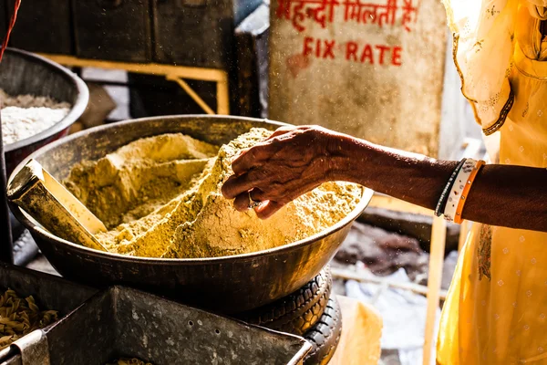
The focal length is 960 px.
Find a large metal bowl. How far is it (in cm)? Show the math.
Location: (182, 275)
Edge pixels: (13, 176), (314, 275)
Apparent span = √((314 − 13)² + (275 − 176)²) = 317 px
Actual span ≈ 34.8 cm
Depth = focal length × actual span ÷ apparent span = 960 × 34.8 ÷ 317 = 105.4 cm
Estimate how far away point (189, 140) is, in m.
1.38
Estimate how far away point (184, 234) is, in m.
1.09
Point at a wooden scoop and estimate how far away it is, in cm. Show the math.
Location: (55, 206)
Edge pixels: (15, 175), (108, 250)
Apparent span = √((108 − 15)² + (250 − 175)²) = 119 px
Actual span ≈ 13.3 cm
Depth = focal length × actual span ÷ apparent span = 960 × 13.3 ÷ 119 = 107.3 cm
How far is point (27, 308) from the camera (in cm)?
109.0
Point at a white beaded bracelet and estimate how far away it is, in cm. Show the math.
Location: (458, 189)
Edge pixels: (446, 219), (470, 159)
Apparent span = √((470 − 446)² + (219 − 159)²) = 65 px
Actual span ≈ 6.8 cm
Depth = focal length × actual span ÷ apparent span = 960 × 6.8 ÷ 65 = 100.4 cm
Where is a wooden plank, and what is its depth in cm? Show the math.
Location: (143, 68)
Edge pixels: (41, 54), (227, 76)
Apparent span = √((227 − 41)² + (76 − 54)²) = 187 px
Actual span ≈ 45.5 cm
Depth = focal length × actual span ÷ apparent span = 960 × 45.5 ÷ 187 = 233.6 cm
